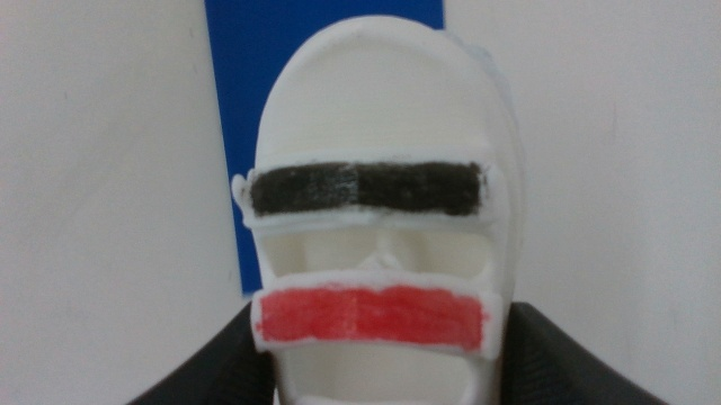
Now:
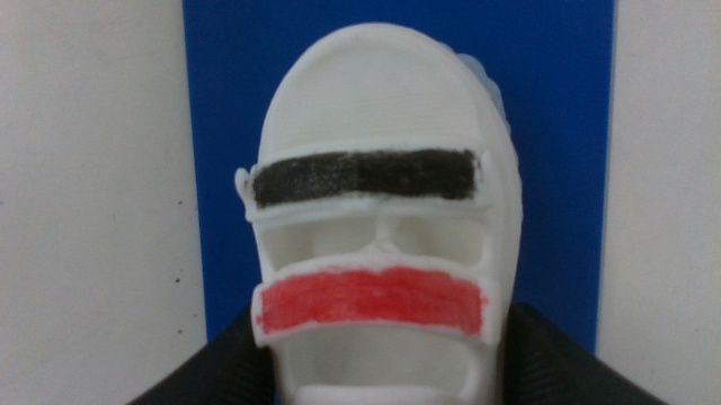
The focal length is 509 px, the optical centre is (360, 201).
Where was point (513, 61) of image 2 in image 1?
out of view
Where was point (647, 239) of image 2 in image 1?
[470, 24]
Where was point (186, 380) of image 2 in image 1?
on the gripper
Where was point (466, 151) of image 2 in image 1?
moved
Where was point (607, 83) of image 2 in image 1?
out of view
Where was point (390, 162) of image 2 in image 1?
moved
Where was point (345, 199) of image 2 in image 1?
moved
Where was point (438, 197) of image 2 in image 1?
moved
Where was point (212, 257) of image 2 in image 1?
[219, 45]
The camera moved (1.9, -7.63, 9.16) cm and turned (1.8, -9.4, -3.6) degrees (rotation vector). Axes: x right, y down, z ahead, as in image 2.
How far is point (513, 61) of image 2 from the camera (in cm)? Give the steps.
In image 1: out of view, so can't triangulate
Depth by eye ≈ 12.4 cm
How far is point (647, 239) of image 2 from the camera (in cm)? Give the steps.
In image 1: (470, 24)
Lens distortion: small
With the camera's turn undone = (470, 24) rotated by (-1.8, 9.4, 3.6) degrees = (571, 43)
Disparity in y = 43 - 239 = -196 px
Pixels from centre = 43 - 201 = -158 px
Depth = (focal length · move down - pixels from centre · move ahead) / disparity = (509 · (-7.63) - (-158) · 9.16) / (-196) = (-3883.67 - (-1447.28)) / (-196) = -2436.39 / (-196) = 12.4 cm
